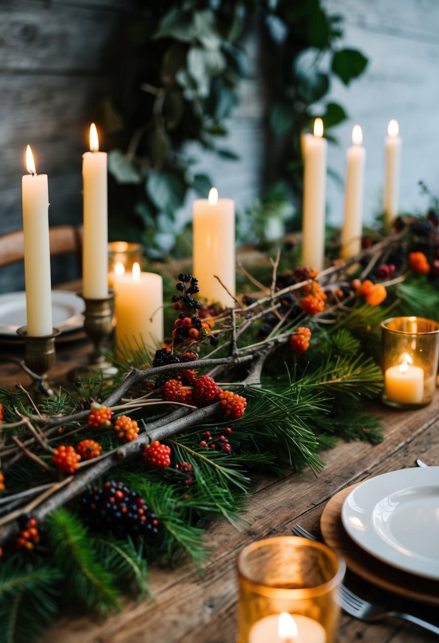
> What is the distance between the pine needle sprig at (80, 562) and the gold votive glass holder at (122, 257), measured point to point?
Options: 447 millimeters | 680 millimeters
680 millimeters
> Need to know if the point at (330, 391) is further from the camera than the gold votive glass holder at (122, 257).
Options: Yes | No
No
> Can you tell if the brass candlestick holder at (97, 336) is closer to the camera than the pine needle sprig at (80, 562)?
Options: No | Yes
No
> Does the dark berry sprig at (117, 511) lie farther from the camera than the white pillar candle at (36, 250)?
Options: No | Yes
No
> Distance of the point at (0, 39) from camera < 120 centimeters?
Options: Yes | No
No
